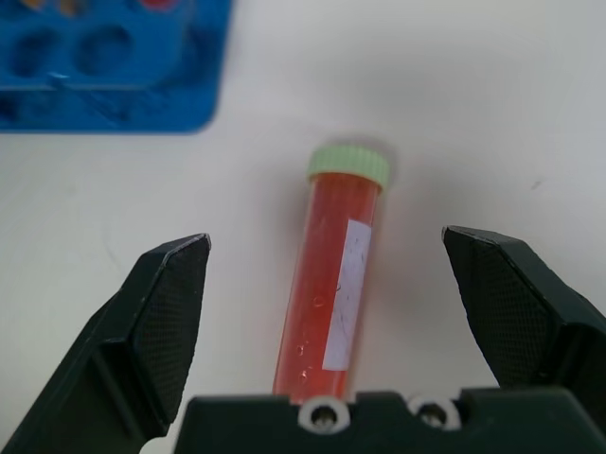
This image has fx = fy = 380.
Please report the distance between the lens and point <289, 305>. roughly 14.7 centimeters
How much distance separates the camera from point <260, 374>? roughly 15.6 centimeters
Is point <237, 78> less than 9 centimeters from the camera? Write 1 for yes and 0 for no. 0
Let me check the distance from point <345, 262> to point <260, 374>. roughly 6.0 centimeters
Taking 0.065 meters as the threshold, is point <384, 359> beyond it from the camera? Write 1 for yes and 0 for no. 1
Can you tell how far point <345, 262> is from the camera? roughly 14.2 centimeters
